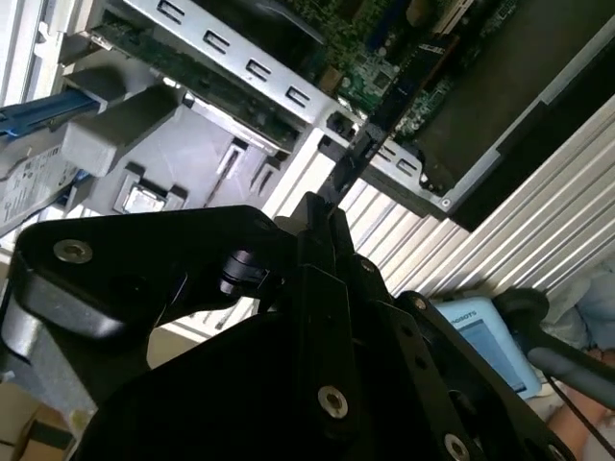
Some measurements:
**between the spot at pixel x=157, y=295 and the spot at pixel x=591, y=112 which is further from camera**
The spot at pixel x=591, y=112

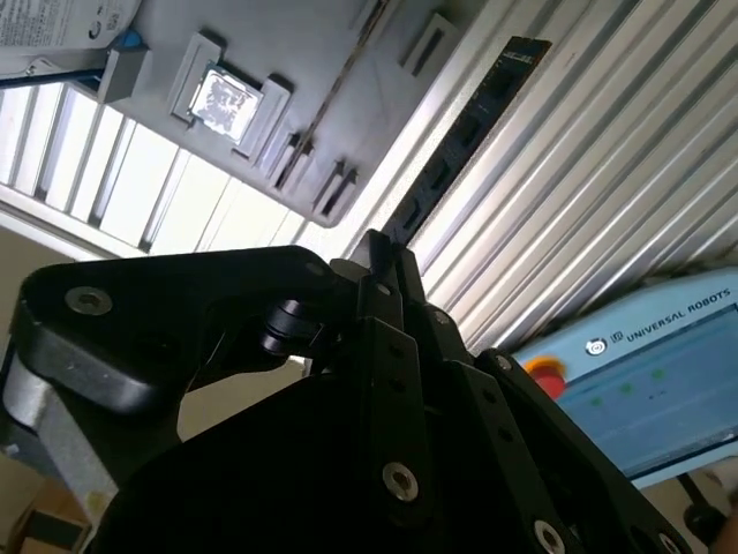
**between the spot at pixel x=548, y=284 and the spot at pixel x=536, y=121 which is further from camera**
The spot at pixel x=548, y=284

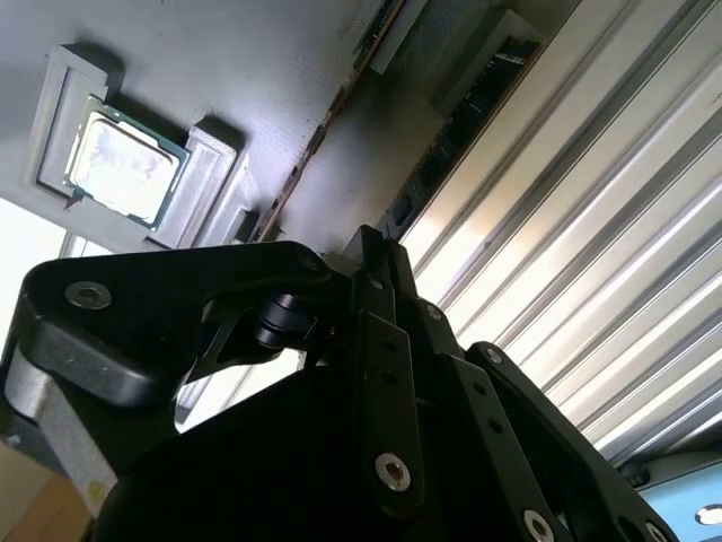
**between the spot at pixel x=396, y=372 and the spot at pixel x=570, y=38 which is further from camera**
The spot at pixel x=570, y=38

